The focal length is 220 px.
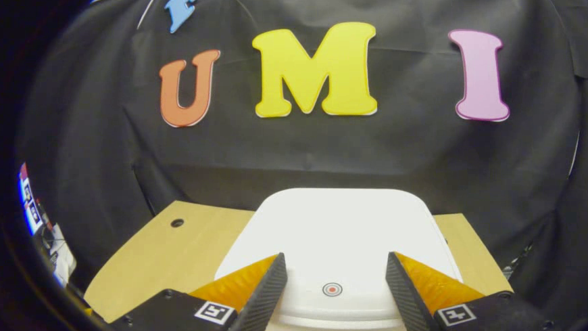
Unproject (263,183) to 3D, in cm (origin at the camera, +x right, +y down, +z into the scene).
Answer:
(-10.0, 6.4, 70.5)

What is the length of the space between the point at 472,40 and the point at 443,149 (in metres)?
0.373

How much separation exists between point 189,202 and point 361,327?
923mm

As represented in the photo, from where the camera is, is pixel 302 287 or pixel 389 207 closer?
pixel 302 287

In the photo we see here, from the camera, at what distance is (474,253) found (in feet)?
1.254

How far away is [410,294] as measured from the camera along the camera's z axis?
8.1 cm

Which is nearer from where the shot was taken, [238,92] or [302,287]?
[302,287]

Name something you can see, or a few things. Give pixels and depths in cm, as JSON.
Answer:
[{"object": "closed bin lid", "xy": [338, 224], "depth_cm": 20.5}]

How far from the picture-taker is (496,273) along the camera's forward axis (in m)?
0.286

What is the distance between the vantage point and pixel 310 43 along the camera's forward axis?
1.675 feet

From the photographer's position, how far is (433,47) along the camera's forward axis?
1.293 feet

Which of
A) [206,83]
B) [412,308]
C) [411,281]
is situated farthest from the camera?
[206,83]

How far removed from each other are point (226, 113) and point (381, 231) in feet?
2.035

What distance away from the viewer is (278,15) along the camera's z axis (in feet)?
1.657

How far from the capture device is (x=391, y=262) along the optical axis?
0.417 feet

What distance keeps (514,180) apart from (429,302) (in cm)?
70.6

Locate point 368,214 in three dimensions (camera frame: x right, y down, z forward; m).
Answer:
(0.077, 0.059, 0.213)

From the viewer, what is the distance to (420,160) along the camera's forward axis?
1.697 feet
